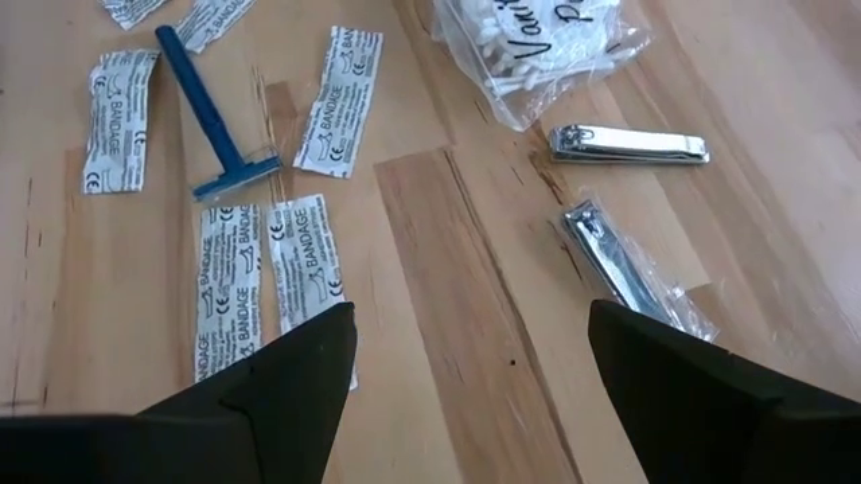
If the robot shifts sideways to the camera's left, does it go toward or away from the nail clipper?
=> away from
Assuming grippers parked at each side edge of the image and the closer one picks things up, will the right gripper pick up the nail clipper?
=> yes
